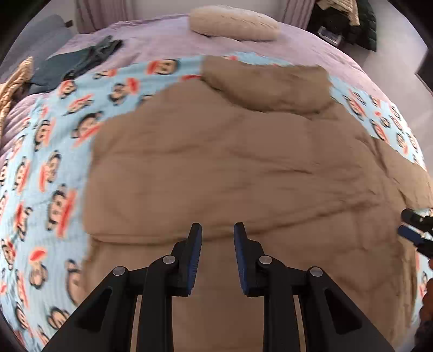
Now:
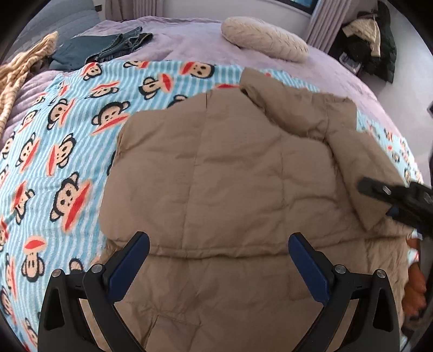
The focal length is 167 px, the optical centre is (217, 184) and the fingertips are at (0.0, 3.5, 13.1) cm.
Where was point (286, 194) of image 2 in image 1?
[247, 173]
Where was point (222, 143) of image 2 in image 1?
[176, 135]
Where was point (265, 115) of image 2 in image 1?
[225, 97]
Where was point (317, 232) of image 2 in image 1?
[285, 208]
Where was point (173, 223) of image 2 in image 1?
[137, 214]
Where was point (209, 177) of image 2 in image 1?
[166, 169]
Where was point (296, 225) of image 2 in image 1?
[260, 203]
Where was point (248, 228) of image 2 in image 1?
[206, 211]
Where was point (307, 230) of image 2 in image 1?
[273, 207]
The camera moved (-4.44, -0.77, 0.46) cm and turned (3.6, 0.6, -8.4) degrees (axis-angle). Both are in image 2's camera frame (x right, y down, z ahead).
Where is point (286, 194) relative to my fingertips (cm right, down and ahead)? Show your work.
In image 1: (247, 173)
Lens distortion: too large to triangulate
Depth by eye ≈ 16.7 cm
Right of the camera ≈ 7.3 cm
Down from the camera ≈ 1.1 cm
Offset = (right, down, depth) − fingertips = (7.3, 1.1, 16.7) − (0.0, 3.5, 13.1) = (7.3, -2.4, 3.6) cm
Between the fingers? no
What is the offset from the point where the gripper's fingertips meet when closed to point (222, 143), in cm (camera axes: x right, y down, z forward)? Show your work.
In image 1: (176, 135)
Lens distortion: small
Without the rotation = (176, 135) rotated by (-3.6, -0.6, 8.4) degrees = (182, 141)
Shift in x = 182 − 222 = -40 px
Pixels from centre = 182 − 217 = -35 px
Depth = (focal length × move right − pixels from centre × move ahead) ÷ shift = (167 × (-4.44) − (-35) × 0.46) ÷ (-40) = (-741.48 − (-16.1)) ÷ (-40) = -725.38 ÷ (-40) = 18.1 cm
Right of the camera ≈ 0.5 cm
Down from the camera ≈ -4.6 cm
Offset = (right, down, depth) − fingertips = (0.5, -4.6, 18.1) − (0.0, 3.5, 13.1) = (0.5, -8.1, 5.0) cm
Between the fingers? no
